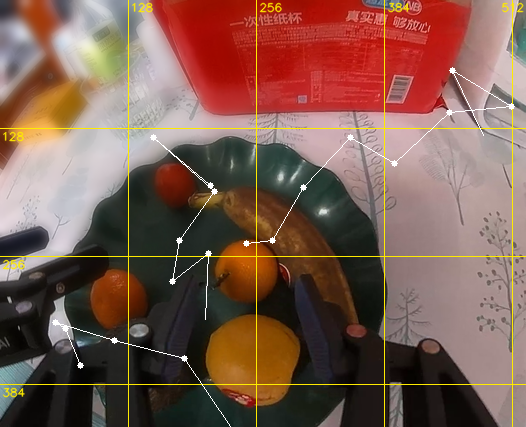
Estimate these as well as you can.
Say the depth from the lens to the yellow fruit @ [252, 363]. 0.114 metres
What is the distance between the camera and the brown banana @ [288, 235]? 0.161 metres
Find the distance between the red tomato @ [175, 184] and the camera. 0.196 metres
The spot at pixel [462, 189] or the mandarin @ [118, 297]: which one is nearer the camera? the mandarin @ [118, 297]
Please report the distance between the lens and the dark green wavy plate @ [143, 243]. 0.205 metres
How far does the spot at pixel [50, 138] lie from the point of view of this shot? 0.329 metres
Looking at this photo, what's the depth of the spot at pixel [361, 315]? 0.144 metres
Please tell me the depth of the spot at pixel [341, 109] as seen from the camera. 0.255 metres
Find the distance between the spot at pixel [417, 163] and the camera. 0.218 metres
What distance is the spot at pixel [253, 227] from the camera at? 0.171 metres
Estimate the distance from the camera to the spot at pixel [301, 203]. 0.194 metres
